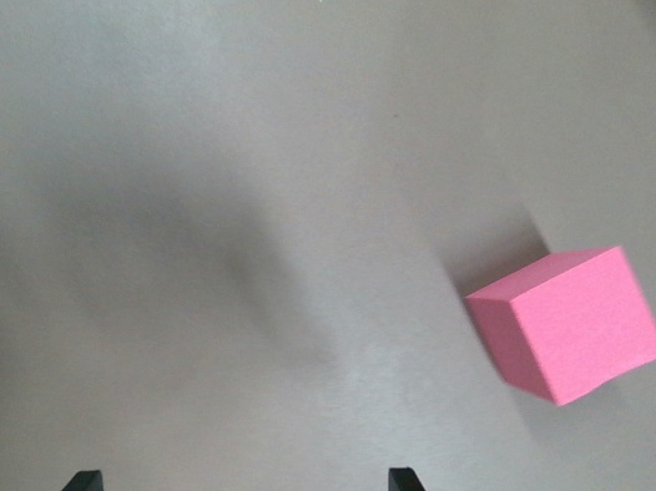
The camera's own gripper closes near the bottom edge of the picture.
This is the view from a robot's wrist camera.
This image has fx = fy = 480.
Question: Is the pinkish-red block left or right of the gripper, and by how much?
Answer: 152 millimetres right

Question: How far ahead along the tool axis is the pinkish-red block from the TCP?
Answer: about 75 millimetres

